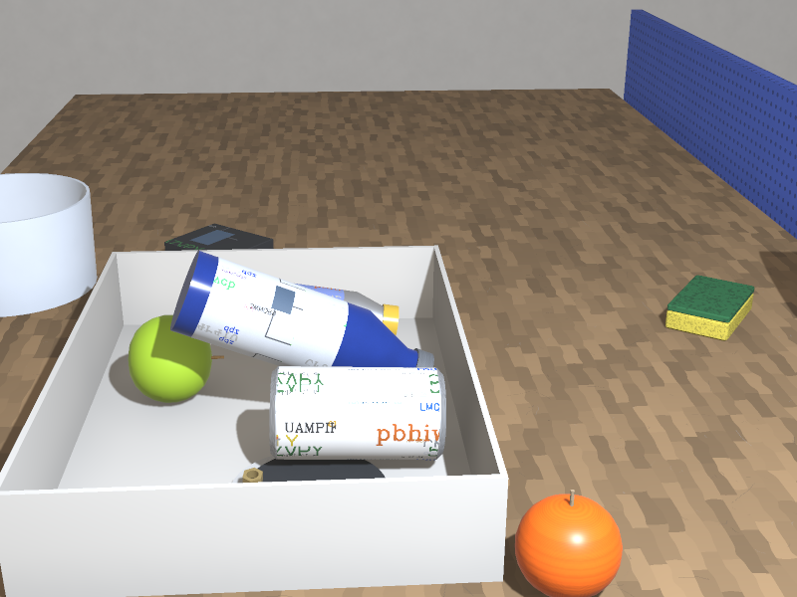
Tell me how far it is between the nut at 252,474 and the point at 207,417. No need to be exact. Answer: ~11 cm
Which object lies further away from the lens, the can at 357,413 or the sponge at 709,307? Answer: the sponge
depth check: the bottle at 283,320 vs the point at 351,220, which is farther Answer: the point at 351,220
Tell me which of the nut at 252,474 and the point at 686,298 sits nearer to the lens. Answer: the nut at 252,474
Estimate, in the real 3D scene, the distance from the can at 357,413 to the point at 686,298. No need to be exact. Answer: ~42 cm
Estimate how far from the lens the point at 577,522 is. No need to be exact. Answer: ~62 cm
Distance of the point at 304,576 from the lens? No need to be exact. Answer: ~65 cm
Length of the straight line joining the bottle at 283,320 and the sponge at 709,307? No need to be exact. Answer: ~43 cm
